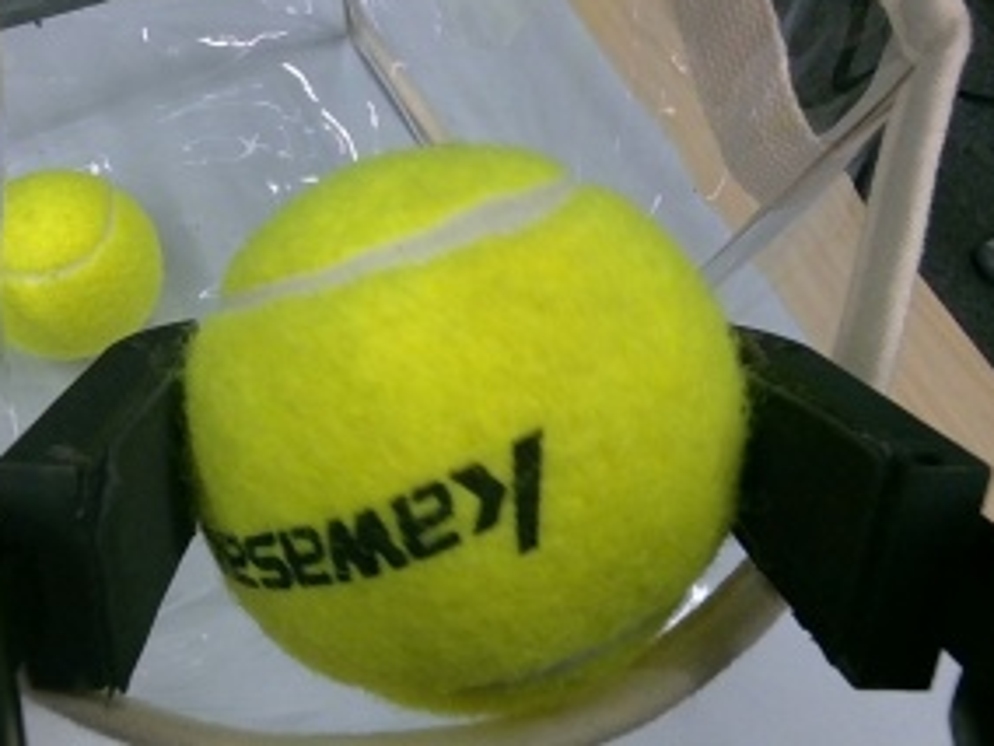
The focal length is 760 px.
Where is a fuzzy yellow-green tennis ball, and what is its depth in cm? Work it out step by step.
Position in the image: (75, 281)
Edges: (78, 173), (78, 358)
Size in pixels = 358 - 173 = 185 px
True size ≈ 6.2 cm
Depth = focal length * true size / size in pixels = 760 * 6.2 / 185 = 25.5 cm
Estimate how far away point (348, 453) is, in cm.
6.6
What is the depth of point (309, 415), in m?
0.07
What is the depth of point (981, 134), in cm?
125.2
